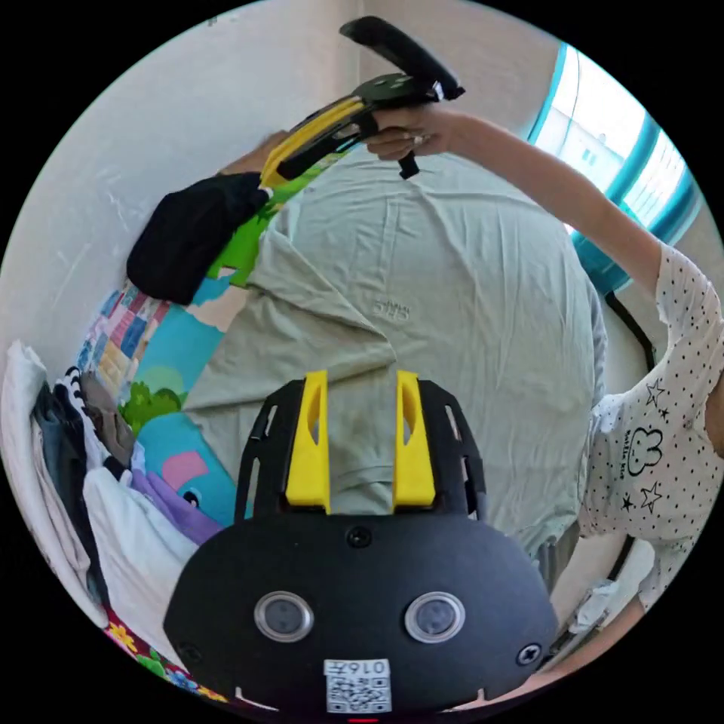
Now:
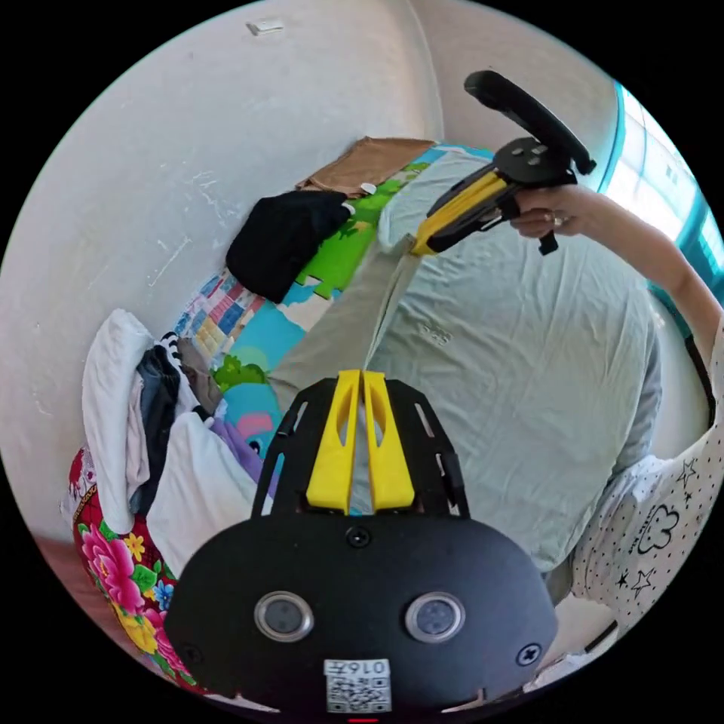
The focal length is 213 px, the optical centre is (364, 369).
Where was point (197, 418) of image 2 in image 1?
[108, 475]
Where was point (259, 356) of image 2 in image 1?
[170, 376]
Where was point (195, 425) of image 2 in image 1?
[107, 486]
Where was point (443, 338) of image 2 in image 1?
[402, 313]
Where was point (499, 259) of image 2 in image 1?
[439, 228]
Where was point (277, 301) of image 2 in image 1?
[185, 302]
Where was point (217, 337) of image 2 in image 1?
[120, 363]
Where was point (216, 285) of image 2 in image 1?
[116, 301]
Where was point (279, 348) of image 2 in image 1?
[193, 361]
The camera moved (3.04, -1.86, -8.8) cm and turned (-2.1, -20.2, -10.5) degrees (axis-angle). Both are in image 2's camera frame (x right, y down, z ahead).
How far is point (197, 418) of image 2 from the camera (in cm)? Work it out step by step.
Same point in image 1: (108, 475)
Lens distortion: too large to triangulate
Depth by eye ≈ 30.5 cm
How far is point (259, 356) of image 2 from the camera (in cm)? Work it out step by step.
Same point in image 1: (170, 376)
Lens distortion: too large to triangulate
Depth by eye ≈ 44.7 cm
